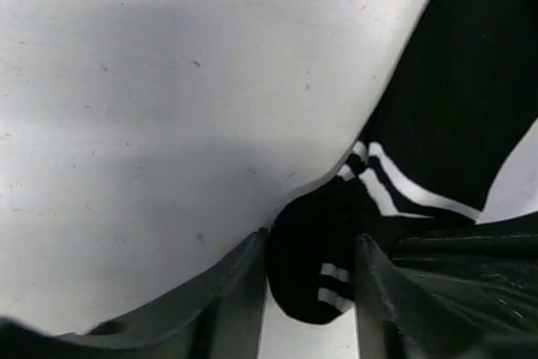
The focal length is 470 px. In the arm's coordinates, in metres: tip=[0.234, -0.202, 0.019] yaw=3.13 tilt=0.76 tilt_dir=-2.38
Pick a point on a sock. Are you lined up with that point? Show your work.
Sock: at (504, 28)
Going straight down, the gripper lands at: (295, 232)
Offset right in the picture ≈ 0.086 m
Offset up in the picture ≈ 0.063 m
Picture right, in the arm's axes = (cos(yaw), sin(yaw)) = (cos(3.13), sin(3.13)) = (-1.000, 0.012)
Picture up, in the arm's axes = (-sin(yaw), cos(yaw)) = (-0.012, -1.000)
Move = offset right × picture right + offset up × picture up = 0.086 × (-1.000, 0.012) + 0.063 × (-0.012, -1.000) = (-0.087, -0.062) m
Goal = tip + move = (0.234, -0.202) + (-0.087, -0.062) = (0.147, -0.264) m
Distance to move = √((-0.087)² + (-0.062)²) = 0.107 m
Lined up (within 0.02 m)? 0.107 ≥ 0.02, so no
